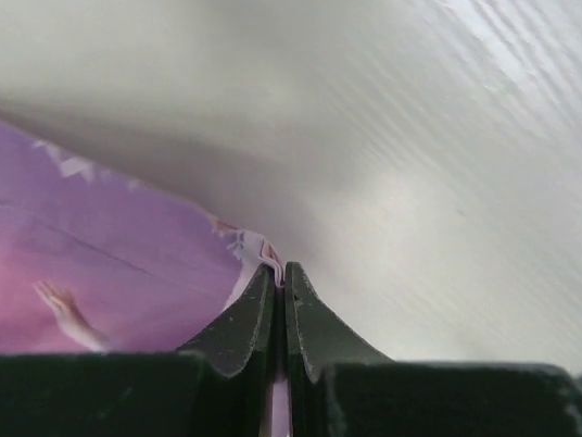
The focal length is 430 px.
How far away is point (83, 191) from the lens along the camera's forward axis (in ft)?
0.60

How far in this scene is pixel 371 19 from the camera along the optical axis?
0.14m

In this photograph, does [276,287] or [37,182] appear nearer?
[276,287]

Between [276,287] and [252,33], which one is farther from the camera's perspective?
[252,33]

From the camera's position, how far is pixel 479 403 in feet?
0.10

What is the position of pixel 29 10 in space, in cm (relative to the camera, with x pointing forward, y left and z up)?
(15.4, 9.6, 7.7)

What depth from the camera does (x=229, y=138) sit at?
168 millimetres

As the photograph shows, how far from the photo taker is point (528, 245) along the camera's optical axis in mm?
176

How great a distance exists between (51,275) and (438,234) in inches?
6.90

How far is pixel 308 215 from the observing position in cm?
18.0

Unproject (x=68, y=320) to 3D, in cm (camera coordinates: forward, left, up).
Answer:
(20.7, 10.8, -4.9)

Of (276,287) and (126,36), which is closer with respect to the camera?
(276,287)

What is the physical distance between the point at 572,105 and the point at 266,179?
0.12 metres

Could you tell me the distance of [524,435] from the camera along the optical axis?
3.1 cm

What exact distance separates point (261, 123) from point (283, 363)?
0.307 feet

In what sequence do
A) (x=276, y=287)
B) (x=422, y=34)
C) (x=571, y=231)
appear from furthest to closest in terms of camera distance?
1. (x=571, y=231)
2. (x=422, y=34)
3. (x=276, y=287)

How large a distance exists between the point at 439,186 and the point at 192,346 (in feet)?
0.40

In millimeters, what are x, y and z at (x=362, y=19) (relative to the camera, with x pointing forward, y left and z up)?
(143, -24, 68)

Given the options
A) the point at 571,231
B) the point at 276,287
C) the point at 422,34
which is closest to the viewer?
the point at 276,287

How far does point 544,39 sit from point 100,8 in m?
0.15

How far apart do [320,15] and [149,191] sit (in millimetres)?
99

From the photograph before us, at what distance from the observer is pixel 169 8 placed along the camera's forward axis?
148 millimetres

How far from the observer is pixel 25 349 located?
0.702 ft
